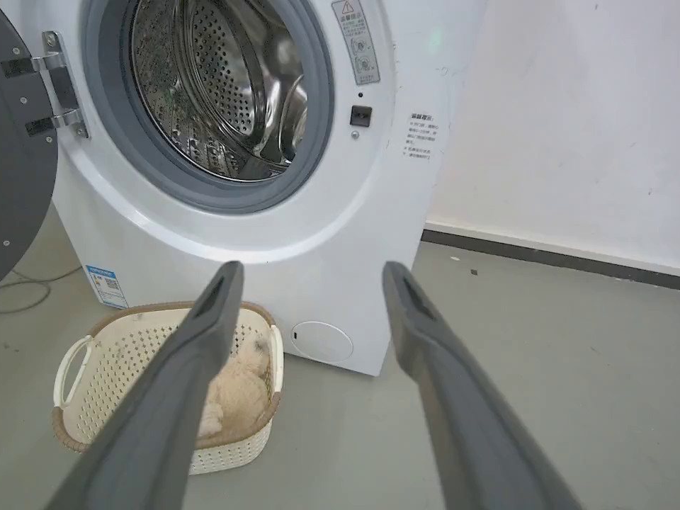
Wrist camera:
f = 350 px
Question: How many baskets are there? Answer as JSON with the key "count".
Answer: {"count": 1}

Question: Quick one: depth of the spot at pixel (502, 104), in inches? Return JSON.
Answer: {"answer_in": 33}

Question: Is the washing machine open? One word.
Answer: Yes

Question: how far apart the cream perforated basket near (117, 354) and the point near (234, 393)
Give it in inches. Return JSON.
Answer: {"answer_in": 9}

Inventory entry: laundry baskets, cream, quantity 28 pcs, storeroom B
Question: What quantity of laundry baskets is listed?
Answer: 28 pcs

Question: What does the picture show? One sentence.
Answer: A robot gripper faces an open white front-loading washing machine, with a cream basket holding something fluffy and beige on the grey floor.

Question: Quick one: the cream perforated basket near (117, 354) or the washing machine door near (21, 177), which is farther out from the camera? Return JSON.
Answer: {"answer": "cream perforated basket"}

Question: closer one? the point near (234, 393) / the spot at pixel (615, 100)
Return JSON.
Answer: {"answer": "point near (234, 393)"}

